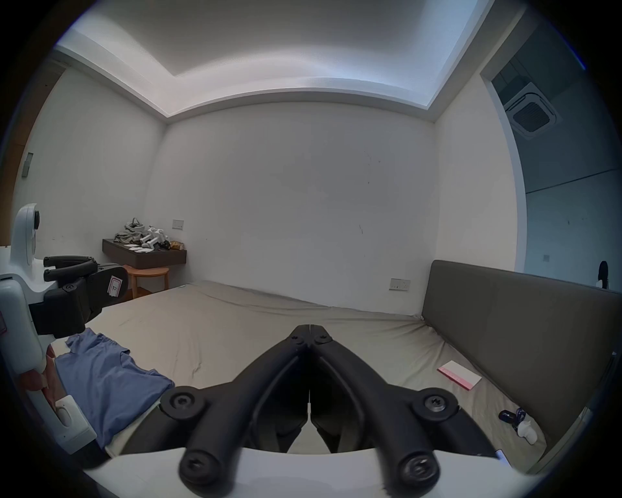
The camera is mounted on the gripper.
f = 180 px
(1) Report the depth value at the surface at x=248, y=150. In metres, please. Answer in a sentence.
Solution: Measured from the camera, the surface at x=248, y=150 is 1.498 metres away.
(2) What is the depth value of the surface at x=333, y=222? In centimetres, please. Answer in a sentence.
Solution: The camera sees the surface at x=333, y=222 at a depth of 142.9 centimetres.
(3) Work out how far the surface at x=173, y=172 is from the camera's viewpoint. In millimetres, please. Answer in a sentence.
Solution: From where the picture was taken, the surface at x=173, y=172 is about 1609 millimetres away.
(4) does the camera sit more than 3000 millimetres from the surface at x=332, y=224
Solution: no
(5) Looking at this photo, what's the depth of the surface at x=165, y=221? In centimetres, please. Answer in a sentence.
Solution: From the viewpoint of this photo, the surface at x=165, y=221 is 163.1 centimetres away.
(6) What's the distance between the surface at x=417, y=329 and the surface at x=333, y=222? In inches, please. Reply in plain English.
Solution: Straight-line distance, the surface at x=417, y=329 to the surface at x=333, y=222: 40.4 inches.
